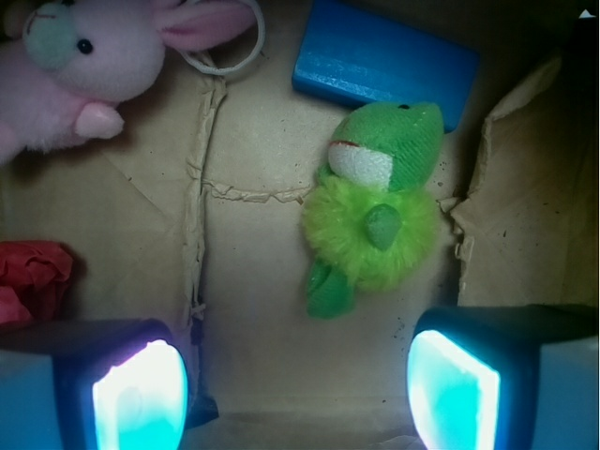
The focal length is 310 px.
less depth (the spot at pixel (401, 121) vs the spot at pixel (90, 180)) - The spot at pixel (401, 121)
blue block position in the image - (383, 61)
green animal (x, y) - (374, 210)
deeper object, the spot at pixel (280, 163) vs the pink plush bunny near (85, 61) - The spot at pixel (280, 163)
